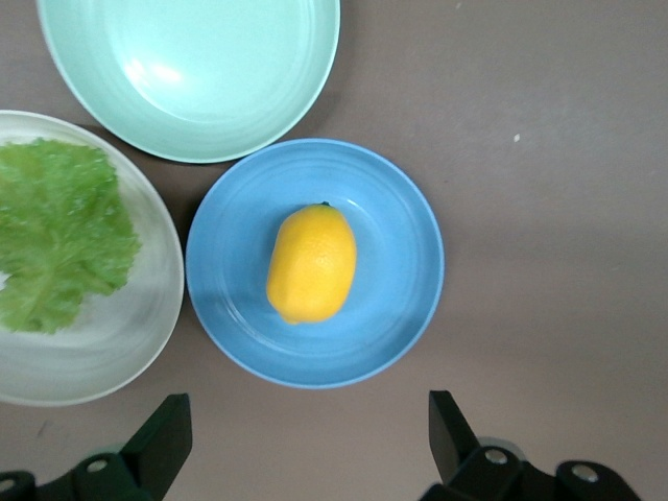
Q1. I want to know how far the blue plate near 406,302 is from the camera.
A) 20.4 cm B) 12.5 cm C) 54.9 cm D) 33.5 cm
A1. D)

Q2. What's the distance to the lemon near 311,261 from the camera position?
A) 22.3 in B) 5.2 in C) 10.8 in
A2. C)

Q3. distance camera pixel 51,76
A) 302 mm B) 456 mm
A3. A)

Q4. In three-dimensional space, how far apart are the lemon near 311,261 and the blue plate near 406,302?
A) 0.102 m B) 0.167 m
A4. A)

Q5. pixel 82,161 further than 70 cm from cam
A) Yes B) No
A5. B)

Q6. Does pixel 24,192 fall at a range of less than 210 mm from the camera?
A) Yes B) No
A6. B)

